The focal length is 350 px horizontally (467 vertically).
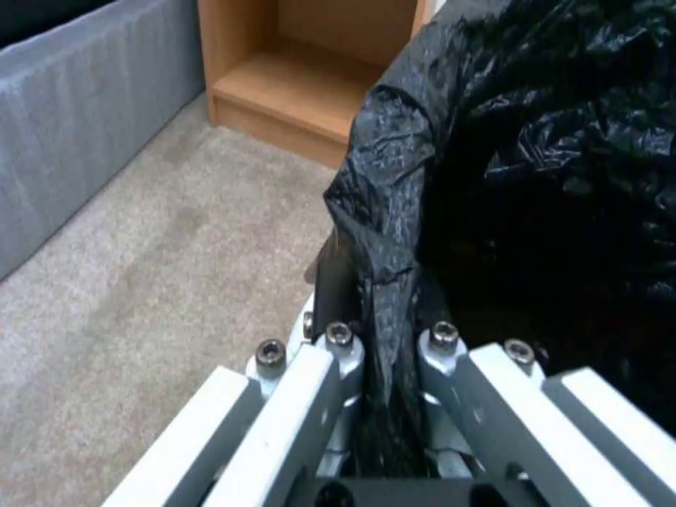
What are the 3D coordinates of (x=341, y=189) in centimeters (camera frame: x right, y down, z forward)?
(0.2, -1.7, 12.4)

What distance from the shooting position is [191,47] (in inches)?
28.07

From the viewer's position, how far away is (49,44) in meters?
0.455

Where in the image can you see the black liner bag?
(395,232)

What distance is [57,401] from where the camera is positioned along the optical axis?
1.250 ft

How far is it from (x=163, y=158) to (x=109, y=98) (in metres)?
0.117

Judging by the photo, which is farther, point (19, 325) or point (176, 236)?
point (176, 236)

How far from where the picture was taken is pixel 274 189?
63.9 cm

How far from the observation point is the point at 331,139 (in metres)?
0.665

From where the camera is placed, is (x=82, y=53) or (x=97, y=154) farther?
(x=97, y=154)

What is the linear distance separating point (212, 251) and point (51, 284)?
20.9 centimetres

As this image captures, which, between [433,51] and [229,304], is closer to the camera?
[433,51]

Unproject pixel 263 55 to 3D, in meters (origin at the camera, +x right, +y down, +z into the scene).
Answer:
(-0.168, -0.341, 0.795)

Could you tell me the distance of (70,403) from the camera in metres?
0.381

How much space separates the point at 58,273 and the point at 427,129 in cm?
54.3

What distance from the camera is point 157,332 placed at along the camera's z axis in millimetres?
445

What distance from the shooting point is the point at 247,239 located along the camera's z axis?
558mm

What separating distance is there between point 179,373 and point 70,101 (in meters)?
0.334
